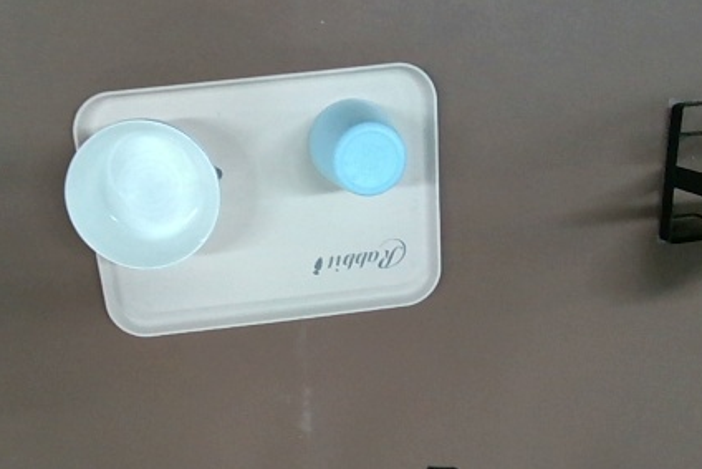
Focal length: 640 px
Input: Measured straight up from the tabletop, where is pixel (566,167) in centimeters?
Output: 0.0
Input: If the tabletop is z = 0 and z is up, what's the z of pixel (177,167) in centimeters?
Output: 2.1
